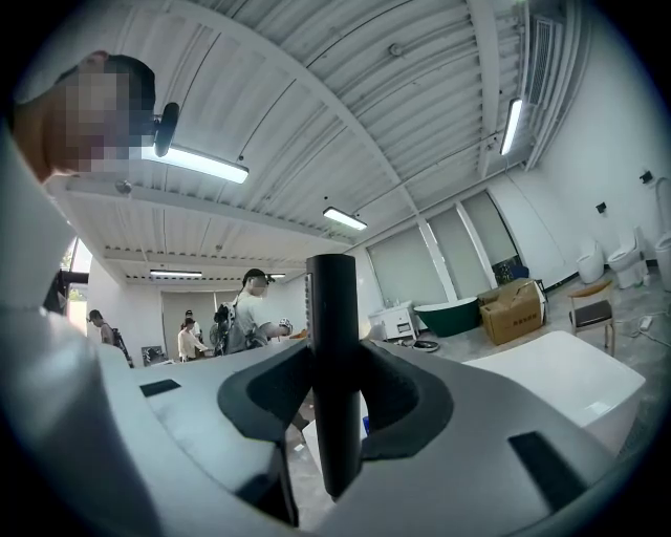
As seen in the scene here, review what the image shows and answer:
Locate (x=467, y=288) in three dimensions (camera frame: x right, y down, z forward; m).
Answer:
(2.974, 0.555, 2.897)

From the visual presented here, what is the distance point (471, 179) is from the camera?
2.547 meters

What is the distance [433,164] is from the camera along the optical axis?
1925 mm

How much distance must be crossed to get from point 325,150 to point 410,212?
2659 mm

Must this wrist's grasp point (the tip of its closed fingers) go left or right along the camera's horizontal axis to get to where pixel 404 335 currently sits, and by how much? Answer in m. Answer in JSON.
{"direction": "right", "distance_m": 1.568}

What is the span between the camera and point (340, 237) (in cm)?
409.3

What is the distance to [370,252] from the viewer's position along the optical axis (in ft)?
14.728

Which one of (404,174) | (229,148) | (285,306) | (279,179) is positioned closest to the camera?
(229,148)

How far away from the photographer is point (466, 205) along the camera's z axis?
293.1 cm

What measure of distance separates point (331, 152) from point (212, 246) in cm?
302.2

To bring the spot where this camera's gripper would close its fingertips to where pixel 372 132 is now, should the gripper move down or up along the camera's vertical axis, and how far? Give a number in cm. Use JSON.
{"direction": "up", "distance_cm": 161.3}

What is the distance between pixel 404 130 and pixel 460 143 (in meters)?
1.164

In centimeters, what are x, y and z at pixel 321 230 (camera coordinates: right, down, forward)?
(-28.7, -78.0, 357.3)

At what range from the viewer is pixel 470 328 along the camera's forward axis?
232.0 cm

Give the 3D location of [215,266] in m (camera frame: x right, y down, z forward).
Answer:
(-2.919, 0.070, 3.372)

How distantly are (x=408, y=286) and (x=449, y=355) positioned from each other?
2.045m

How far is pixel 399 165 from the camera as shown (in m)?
2.127

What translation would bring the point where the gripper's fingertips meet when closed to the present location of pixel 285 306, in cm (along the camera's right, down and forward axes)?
(-181.6, 156.4, 562.8)

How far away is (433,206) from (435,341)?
3.050 metres

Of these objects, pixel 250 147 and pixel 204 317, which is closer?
pixel 250 147

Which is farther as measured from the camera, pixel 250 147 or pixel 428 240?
pixel 428 240

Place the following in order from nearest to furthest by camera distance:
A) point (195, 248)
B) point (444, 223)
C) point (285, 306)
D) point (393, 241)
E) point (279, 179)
1. point (279, 179)
2. point (195, 248)
3. point (444, 223)
4. point (393, 241)
5. point (285, 306)

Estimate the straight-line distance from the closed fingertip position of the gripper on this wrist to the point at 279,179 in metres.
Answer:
2.272

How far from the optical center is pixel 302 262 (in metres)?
5.367

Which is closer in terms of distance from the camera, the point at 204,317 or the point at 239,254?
the point at 239,254

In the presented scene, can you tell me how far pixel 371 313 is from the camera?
420.6 cm

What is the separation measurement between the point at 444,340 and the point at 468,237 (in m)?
2.316
